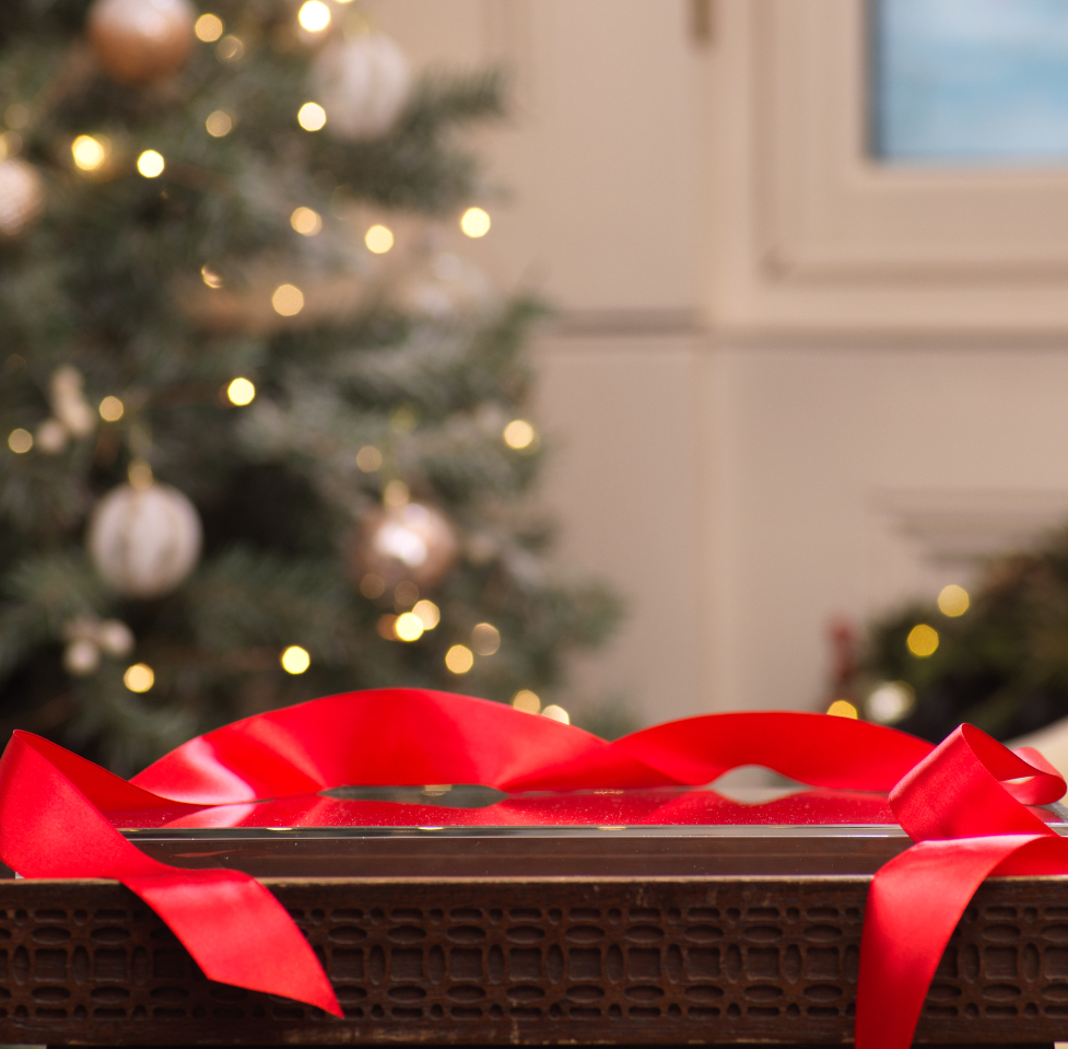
> Give me the width of the red ribbon tail near (238, 932), please. I need it in centimeters. Number only.
3.5
> What depth would a depth sensor at the camera report for the red ribbon tail near (238, 932) (centimeters)? Number only.
54.2
